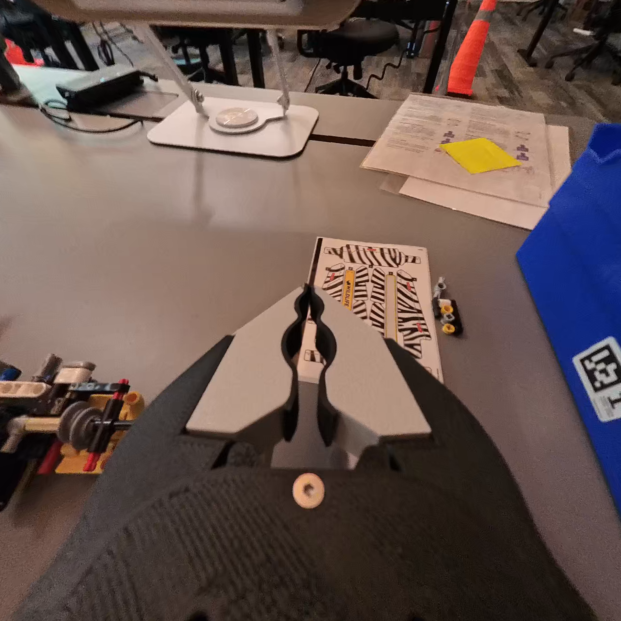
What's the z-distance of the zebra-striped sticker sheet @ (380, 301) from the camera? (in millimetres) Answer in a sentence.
The camera sees the zebra-striped sticker sheet @ (380, 301) at a depth of 215 mm.
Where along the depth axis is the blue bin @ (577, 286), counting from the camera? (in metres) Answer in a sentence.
The camera sees the blue bin @ (577, 286) at a depth of 0.173 m.
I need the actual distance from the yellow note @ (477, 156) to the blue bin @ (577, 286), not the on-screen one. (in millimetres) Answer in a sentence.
The blue bin @ (577, 286) lies at a distance from the yellow note @ (477, 156) of about 260 mm.
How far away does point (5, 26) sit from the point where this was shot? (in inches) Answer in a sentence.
Point (5, 26) appears at a camera distance of 70.5 in.
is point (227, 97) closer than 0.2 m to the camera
No.
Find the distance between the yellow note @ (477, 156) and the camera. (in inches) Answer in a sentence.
The yellow note @ (477, 156) has a depth from the camera of 13.6 in.
